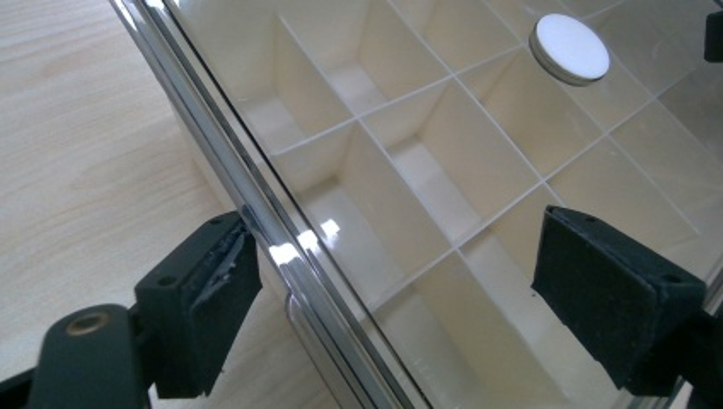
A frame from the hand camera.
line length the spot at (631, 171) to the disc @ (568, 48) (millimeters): 75
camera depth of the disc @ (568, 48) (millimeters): 152
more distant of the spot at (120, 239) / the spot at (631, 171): spot at (631, 171)
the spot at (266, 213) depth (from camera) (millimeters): 87
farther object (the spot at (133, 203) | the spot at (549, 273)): spot at (133, 203)
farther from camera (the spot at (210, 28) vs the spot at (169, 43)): spot at (210, 28)
